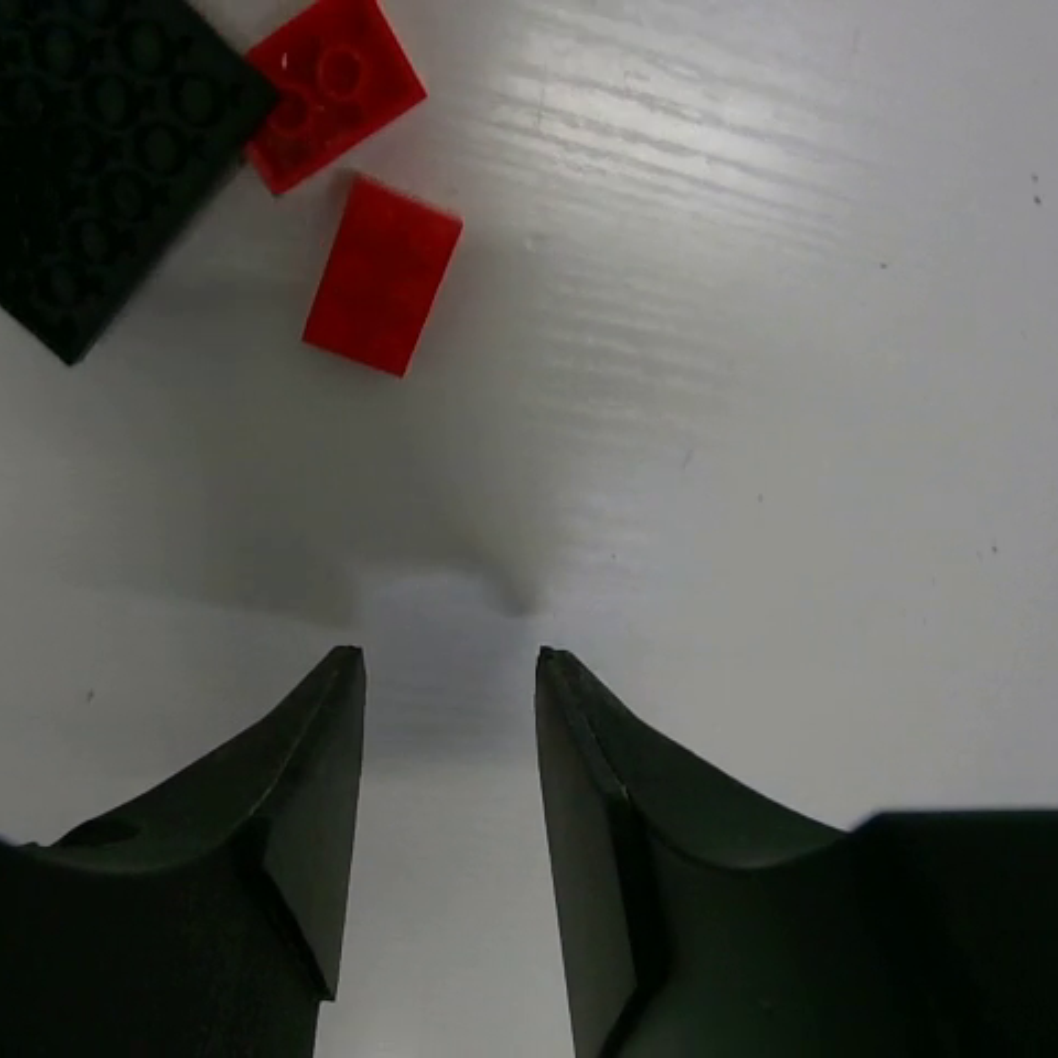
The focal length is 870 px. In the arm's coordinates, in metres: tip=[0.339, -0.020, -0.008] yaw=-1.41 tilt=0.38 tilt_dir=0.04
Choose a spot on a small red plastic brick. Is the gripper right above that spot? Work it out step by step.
Small red plastic brick: pixel (395, 243)
Where the gripper would land: (444, 627)
Error right in the image ≈ -0.007 m
Error up in the image ≈ 0.068 m
Image right, in the arm's axes = (cos(yaw), sin(yaw)) = (cos(-1.41), sin(-1.41)) = (0.160, -0.987)
Image up, in the arm's axes = (-sin(yaw), cos(yaw)) = (0.987, 0.160)
Move = error right × image right + error up × image up = -0.007 × (0.160, -0.987) + 0.068 × (0.987, 0.160) = (0.066, 0.018) m
New position = tip + move = (0.339, -0.020) + (0.066, 0.018) = (0.405, -0.002) m
Length of the move = √(0.066² + 0.018²) = 0.068 m
Lined up (within 0.02 m)? 0.068 ≥ 0.02, so no
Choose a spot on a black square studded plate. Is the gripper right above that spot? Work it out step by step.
Black square studded plate: pixel (47, 137)
Where the gripper would land: (444, 627)
Error right in the image ≈ -0.051 m
Error up in the image ≈ 0.082 m
Image right, in the arm's axes = (cos(yaw), sin(yaw)) = (cos(-1.41), sin(-1.41)) = (0.160, -0.987)
Image up, in the arm's axes = (-sin(yaw), cos(yaw)) = (0.987, 0.160)
Move = error right × image right + error up × image up = -0.051 × (0.160, -0.987) + 0.082 × (0.987, 0.160) = (0.073, 0.063) m
New position = tip + move = (0.339, -0.020) + (0.073, 0.063) = (0.412, 0.043) m
Length of the move = √(0.073² + 0.063²) = 0.096 m
Lined up (within 0.02 m)? 0.096 ≥ 0.02, so no
